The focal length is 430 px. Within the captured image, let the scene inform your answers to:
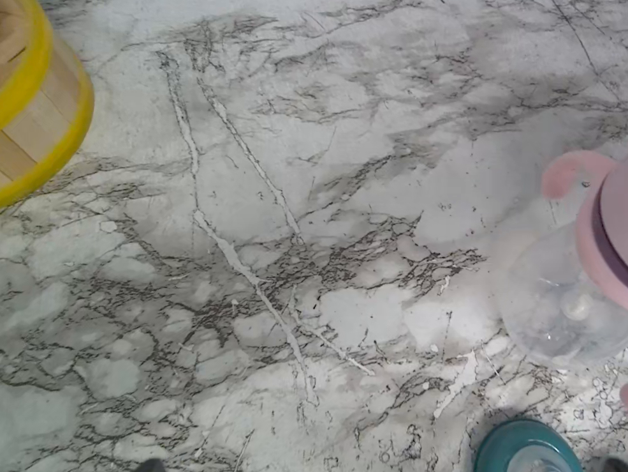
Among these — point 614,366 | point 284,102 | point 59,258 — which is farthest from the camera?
point 284,102

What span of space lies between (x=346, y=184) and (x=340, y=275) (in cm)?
6.7

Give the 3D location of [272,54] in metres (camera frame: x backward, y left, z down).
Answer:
(-0.367, 0.032, -0.142)

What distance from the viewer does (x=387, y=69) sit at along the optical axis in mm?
359

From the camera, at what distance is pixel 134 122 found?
1.130 ft

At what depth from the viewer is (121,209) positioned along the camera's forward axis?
0.32 metres

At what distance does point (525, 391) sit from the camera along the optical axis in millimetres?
257

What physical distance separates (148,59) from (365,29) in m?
0.18

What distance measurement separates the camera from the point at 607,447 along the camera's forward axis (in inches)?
9.54

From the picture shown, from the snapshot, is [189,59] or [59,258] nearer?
[59,258]

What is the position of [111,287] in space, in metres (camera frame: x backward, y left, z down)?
(-0.295, 0.127, 0.031)

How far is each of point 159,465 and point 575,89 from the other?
0.40m

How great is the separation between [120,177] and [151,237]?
0.05 meters

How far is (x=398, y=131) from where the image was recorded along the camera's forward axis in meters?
0.33

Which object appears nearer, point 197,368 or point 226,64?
point 197,368

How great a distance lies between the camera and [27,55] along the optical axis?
0.951 feet

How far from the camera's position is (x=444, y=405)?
0.842 ft

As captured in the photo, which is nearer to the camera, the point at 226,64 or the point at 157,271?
the point at 157,271

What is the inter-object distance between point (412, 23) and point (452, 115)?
10.0 cm

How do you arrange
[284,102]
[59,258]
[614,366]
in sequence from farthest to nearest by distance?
1. [284,102]
2. [59,258]
3. [614,366]

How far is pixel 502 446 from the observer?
0.23m

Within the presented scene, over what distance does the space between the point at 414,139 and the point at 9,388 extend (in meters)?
0.30

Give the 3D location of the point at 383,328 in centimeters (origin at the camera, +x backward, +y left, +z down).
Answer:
(-27.7, -4.7, 5.7)
